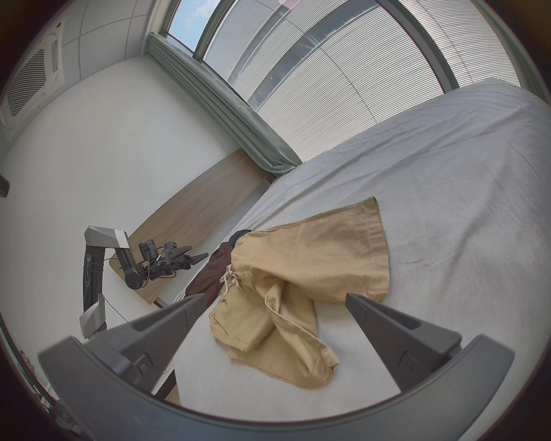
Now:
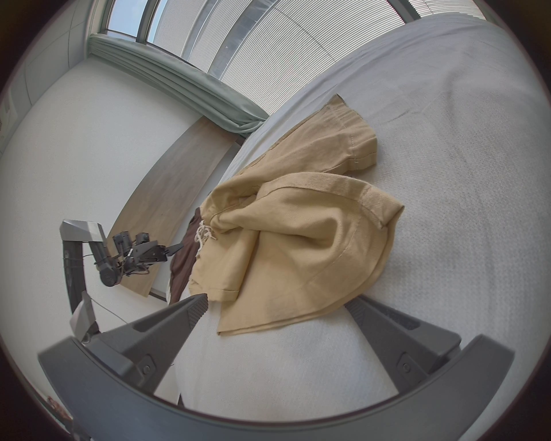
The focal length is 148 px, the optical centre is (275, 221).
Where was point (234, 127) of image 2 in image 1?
[267, 166]
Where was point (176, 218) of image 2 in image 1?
[197, 240]
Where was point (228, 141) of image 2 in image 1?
[259, 177]
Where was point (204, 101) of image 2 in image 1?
[245, 135]
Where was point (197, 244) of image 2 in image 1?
[221, 283]
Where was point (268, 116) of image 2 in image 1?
[300, 163]
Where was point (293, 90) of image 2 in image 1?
[328, 143]
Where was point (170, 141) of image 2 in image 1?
[206, 165]
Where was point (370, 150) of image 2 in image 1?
[381, 298]
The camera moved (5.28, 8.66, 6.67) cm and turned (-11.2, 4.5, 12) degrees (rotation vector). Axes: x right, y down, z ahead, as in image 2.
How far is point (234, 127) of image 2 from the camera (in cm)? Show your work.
Same point in image 1: (267, 166)
Lens distortion: too large to triangulate
Depth ≈ 111.9 cm
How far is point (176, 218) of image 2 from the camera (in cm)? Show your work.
Same point in image 1: (197, 240)
Lens distortion: too large to triangulate
Depth ≈ 86.7 cm
